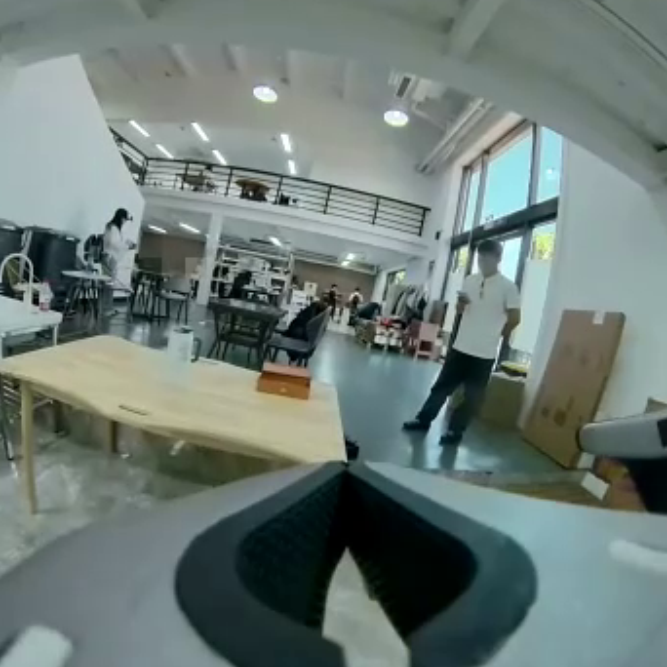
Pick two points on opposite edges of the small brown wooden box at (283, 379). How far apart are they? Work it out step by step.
Physical size ≈ 23.6 cm
Opposite edges: (260, 376), (310, 384)
Apparent size = √((310 - 260)² + (384 - 376)²) = 51 px
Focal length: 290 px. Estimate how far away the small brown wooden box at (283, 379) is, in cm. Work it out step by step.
Depth = focal length · physical size / apparent size = 290 · 23.6 / 51 = 134.2 cm
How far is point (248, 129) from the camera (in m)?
6.13
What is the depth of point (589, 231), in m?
2.26
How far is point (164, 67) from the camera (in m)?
5.14
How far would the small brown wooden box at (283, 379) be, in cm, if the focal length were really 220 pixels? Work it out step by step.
Depth = focal length · physical size / apparent size = 220 · 23.6 / 51 = 101.8 cm
